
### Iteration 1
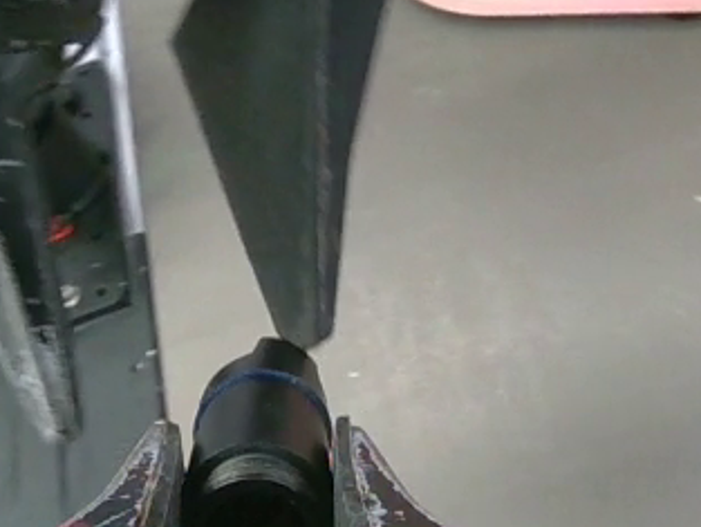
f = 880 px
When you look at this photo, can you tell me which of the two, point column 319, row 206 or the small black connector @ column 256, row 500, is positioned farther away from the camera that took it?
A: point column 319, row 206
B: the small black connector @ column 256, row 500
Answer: A: point column 319, row 206

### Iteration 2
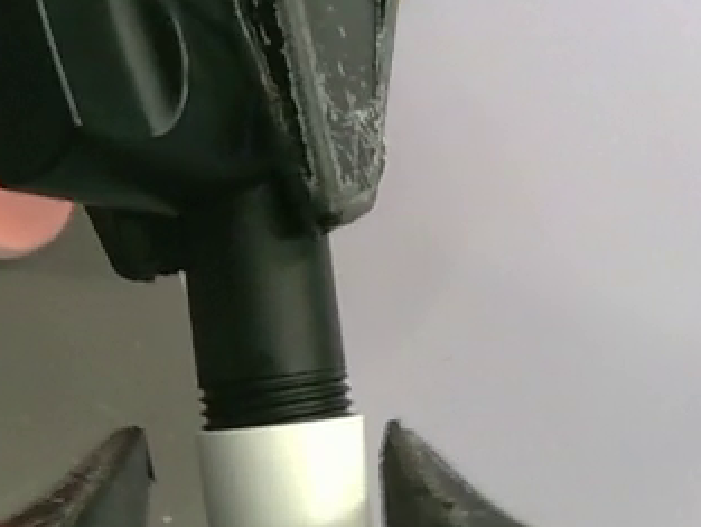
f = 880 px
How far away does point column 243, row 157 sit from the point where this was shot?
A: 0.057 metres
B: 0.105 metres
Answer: B: 0.105 metres
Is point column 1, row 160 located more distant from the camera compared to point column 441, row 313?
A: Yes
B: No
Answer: B: No
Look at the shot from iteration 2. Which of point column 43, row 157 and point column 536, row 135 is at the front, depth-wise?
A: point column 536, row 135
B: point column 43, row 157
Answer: B: point column 43, row 157
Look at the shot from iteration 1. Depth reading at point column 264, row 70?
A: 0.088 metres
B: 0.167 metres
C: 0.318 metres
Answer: B: 0.167 metres
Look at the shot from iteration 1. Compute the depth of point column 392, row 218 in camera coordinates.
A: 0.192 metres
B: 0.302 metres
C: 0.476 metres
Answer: C: 0.476 metres
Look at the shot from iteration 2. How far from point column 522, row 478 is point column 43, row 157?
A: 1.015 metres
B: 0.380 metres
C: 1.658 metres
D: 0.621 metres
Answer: D: 0.621 metres
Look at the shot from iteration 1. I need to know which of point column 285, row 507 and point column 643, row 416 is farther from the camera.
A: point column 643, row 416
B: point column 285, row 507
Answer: A: point column 643, row 416
